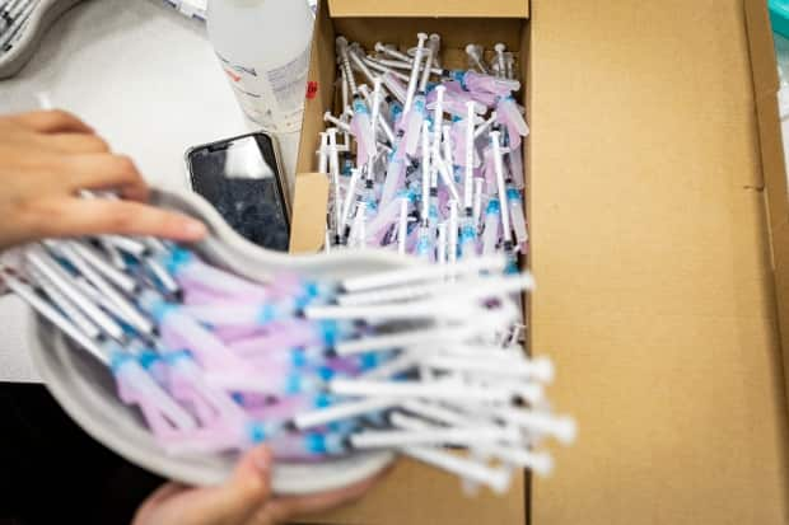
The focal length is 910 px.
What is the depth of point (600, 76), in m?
0.776
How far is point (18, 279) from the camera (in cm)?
60.5
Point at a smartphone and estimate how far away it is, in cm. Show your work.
Position in the image: (244, 186)
Opposite edges: (211, 143), (286, 249)
Span in the image = √((286 − 211)² + (249 − 143)²) = 130 px
Physical span ≈ 12.8 cm
Depth = focal length × physical span / span in the image = 910 × 12.8 / 130 = 89.6 cm
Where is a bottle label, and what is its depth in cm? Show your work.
Position in the image: (271, 92)
Opposite edges: (223, 68), (303, 103)
Span in the image = √((303 − 223)² + (103 − 68)²) = 87 px
Physical span ≈ 8.2 cm
Depth = focal length × physical span / span in the image = 910 × 8.2 / 87 = 85.8 cm
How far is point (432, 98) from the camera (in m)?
0.924
